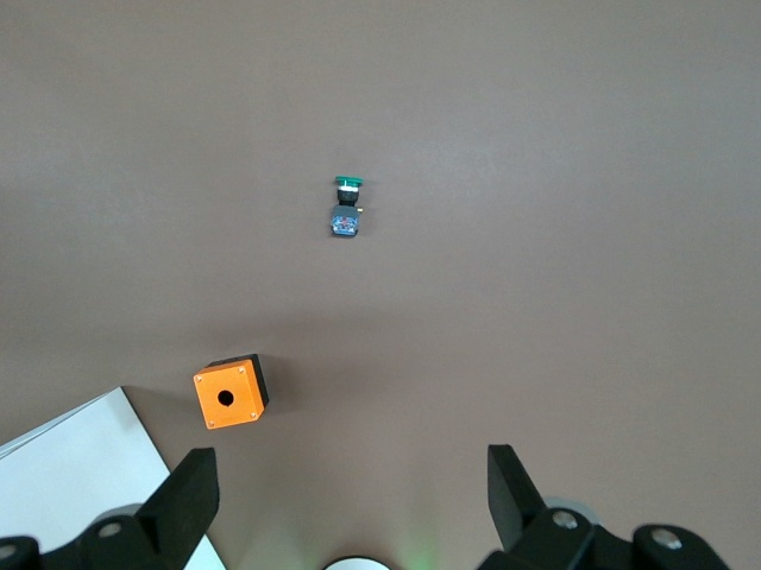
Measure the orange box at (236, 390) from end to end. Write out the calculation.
Actual size ~ 8.8 cm
Edge pixels: (198, 400), (264, 384)
Size in the image = sqrt((264 - 198)**2 + (400 - 384)**2) = 68 px
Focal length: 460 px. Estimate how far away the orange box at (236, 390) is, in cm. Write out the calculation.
Distance from the camera = focal length * actual size / size in the image = 460 * 8.8 / 68 = 59.5 cm
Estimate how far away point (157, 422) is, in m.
0.685
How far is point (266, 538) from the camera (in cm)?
71.1
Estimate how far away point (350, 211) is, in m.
0.619
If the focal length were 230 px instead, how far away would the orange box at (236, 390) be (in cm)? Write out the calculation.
Distance from the camera = focal length * actual size / size in the image = 230 * 8.8 / 68 = 29.8 cm
